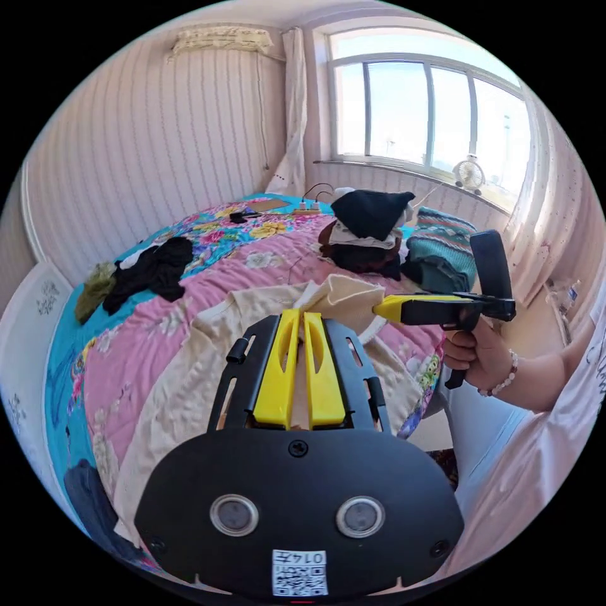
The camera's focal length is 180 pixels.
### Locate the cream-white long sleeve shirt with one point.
[189, 379]

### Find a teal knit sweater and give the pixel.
[442, 242]

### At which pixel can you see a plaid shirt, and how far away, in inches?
This photo doesn't show any plaid shirt.

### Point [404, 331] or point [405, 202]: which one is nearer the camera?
point [404, 331]

